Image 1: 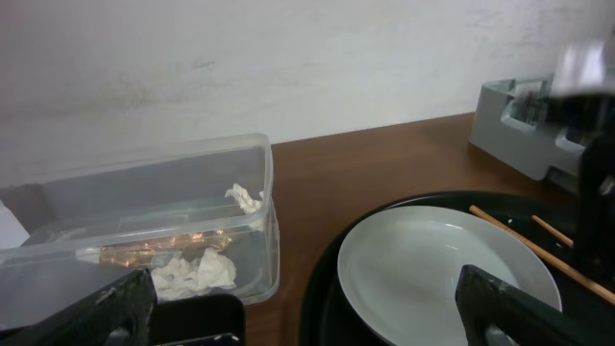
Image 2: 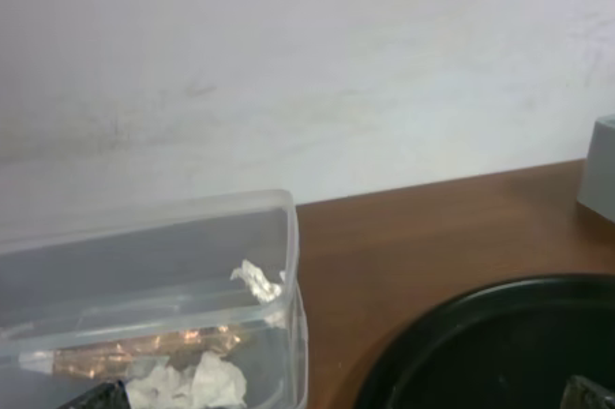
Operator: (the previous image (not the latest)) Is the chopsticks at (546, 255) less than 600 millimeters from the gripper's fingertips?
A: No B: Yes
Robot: B
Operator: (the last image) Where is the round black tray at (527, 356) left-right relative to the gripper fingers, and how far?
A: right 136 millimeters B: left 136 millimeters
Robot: A
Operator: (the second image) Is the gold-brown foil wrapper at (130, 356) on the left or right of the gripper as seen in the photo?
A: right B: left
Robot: B
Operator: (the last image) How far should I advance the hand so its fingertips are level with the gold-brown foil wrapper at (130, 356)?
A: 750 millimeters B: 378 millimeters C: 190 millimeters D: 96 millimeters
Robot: C
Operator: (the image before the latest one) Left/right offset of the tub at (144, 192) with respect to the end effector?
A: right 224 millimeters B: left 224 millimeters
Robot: B
